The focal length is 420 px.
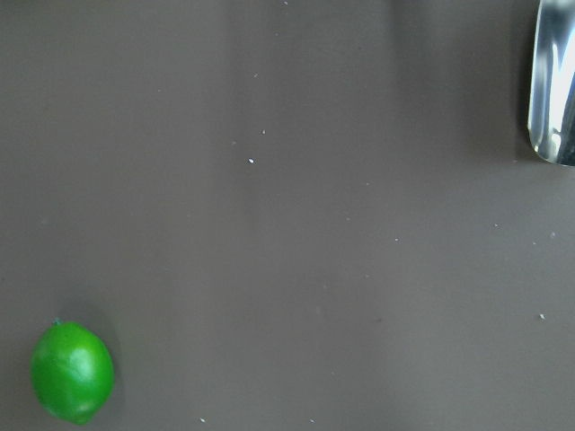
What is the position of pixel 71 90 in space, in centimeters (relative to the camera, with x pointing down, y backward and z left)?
(-10.0, -33.6, 17.6)

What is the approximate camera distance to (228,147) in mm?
313

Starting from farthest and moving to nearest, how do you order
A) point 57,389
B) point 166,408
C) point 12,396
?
point 12,396 > point 166,408 > point 57,389

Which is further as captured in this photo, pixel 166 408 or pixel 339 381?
pixel 166 408

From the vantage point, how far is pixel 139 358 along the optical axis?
1.067 ft

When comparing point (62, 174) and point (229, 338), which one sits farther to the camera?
point (62, 174)

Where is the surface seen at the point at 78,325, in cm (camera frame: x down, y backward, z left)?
(8.3, -30.9, 15.7)

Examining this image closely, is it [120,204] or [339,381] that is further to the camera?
[120,204]

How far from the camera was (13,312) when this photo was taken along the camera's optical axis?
344 millimetres

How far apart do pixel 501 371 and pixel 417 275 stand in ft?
0.277

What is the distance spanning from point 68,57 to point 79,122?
55 millimetres

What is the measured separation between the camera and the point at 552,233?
275 millimetres

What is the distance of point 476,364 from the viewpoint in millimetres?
283

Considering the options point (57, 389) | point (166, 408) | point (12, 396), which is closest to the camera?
point (57, 389)

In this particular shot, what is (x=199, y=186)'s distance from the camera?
317 millimetres

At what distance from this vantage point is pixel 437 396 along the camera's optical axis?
288mm

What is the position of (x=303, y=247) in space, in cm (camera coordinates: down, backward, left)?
(2.4, -30.3, -1.1)

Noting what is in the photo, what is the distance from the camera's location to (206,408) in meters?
0.316

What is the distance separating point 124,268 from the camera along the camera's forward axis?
327 mm

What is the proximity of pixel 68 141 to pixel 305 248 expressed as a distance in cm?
21.0

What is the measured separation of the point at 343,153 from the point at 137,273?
0.183 m

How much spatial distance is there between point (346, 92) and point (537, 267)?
176mm

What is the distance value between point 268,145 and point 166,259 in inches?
4.64
